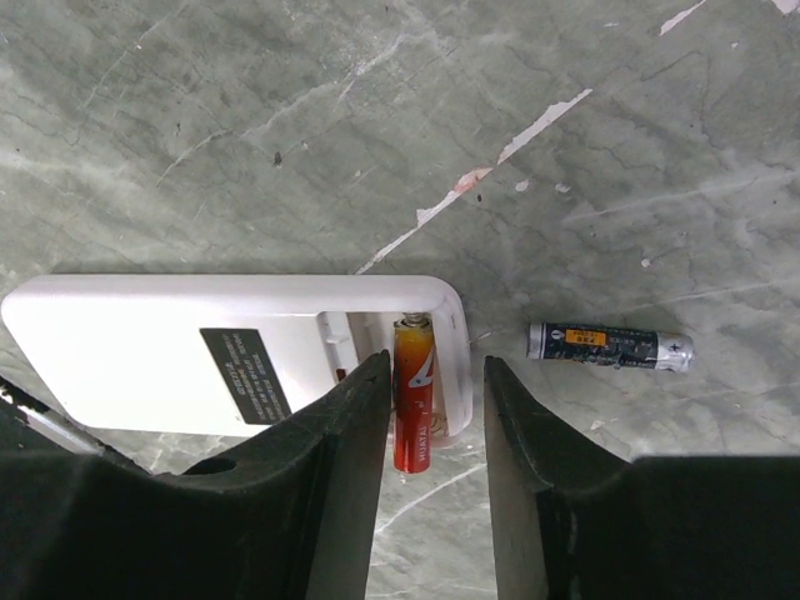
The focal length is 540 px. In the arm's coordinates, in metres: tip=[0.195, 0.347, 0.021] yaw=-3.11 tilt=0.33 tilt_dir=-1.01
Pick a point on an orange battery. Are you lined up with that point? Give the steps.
Orange battery: at (414, 338)
Going straight down, the gripper lands at: (435, 365)
Offset right in the picture ≈ -0.005 m
Offset up in the picture ≈ 0.014 m
Picture right, in the arm's axes = (cos(yaw), sin(yaw)) = (cos(-3.11), sin(-3.11)) = (-1.000, -0.032)
Picture up, in the arm's axes = (-sin(yaw), cos(yaw)) = (0.032, -1.000)
Move = offset right × picture right + offset up × picture up = -0.005 × (-1.000, -0.032) + 0.014 × (0.032, -1.000) = (0.005, -0.014) m
Target = tip + move = (0.195, 0.347) + (0.005, -0.014) = (0.200, 0.333) m
Length of the move = √(0.005² + (-0.014)²) = 0.015 m
Lined up (within 0.02 m)? 0.015 < 0.02, so yes
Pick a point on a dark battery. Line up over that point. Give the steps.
Dark battery: at (610, 346)
Going straight down, the gripper lands at: (435, 365)
Offset right in the picture ≈ 0.045 m
Offset up in the picture ≈ 0.011 m
Picture right, in the arm's axes = (cos(yaw), sin(yaw)) = (cos(-3.11), sin(-3.11)) = (-1.000, -0.032)
Picture up, in the arm's axes = (-sin(yaw), cos(yaw)) = (0.032, -1.000)
Move = offset right × picture right + offset up × picture up = 0.045 × (-1.000, -0.032) + 0.011 × (0.032, -1.000) = (-0.045, -0.012) m
Target = tip + move = (0.195, 0.347) + (-0.045, -0.012) = (0.150, 0.335) m
Length of the move = √((-0.045)² + (-0.012)²) = 0.047 m
Already lined up (within 0.02 m)? 0.047 ≥ 0.02, so no
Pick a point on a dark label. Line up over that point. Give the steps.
Dark label: at (234, 344)
Going straight down, the gripper lands at: (435, 365)
Offset right in the picture ≈ -0.053 m
Offset up in the picture ≈ 0.009 m
Picture right, in the arm's axes = (cos(yaw), sin(yaw)) = (cos(-3.11), sin(-3.11)) = (-1.000, -0.032)
Picture up, in the arm's axes = (-sin(yaw), cos(yaw)) = (0.032, -1.000)
Move = offset right × picture right + offset up × picture up = -0.053 × (-1.000, -0.032) + 0.009 × (0.032, -1.000) = (0.053, -0.007) m
Target = tip + move = (0.195, 0.347) + (0.053, -0.007) = (0.248, 0.340) m
Length of the move = √(0.053² + (-0.007)²) = 0.053 m
Already lined up (within 0.02 m)? 0.053 ≥ 0.02, so no
